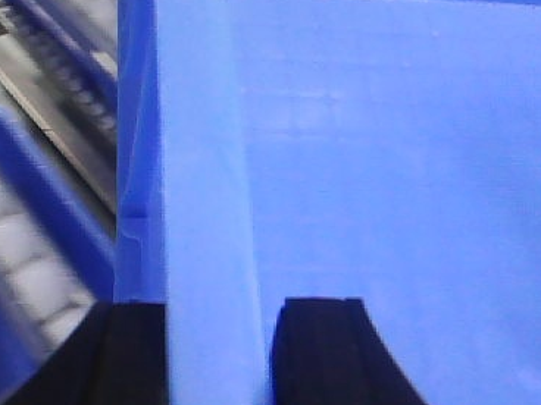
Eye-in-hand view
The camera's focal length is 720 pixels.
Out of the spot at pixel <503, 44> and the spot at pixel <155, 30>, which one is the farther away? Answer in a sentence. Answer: Comparing the spot at pixel <155, 30> and the spot at pixel <503, 44>, the more distant object is the spot at pixel <503, 44>.
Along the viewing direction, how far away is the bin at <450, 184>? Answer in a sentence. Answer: The bin at <450, 184> is at a depth of 33.6 centimetres.
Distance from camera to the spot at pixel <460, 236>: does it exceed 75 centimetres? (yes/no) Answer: No
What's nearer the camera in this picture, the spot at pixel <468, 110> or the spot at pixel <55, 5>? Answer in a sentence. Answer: Of the spot at pixel <468, 110> and the spot at pixel <55, 5>, the camera is closer to the spot at pixel <468, 110>.
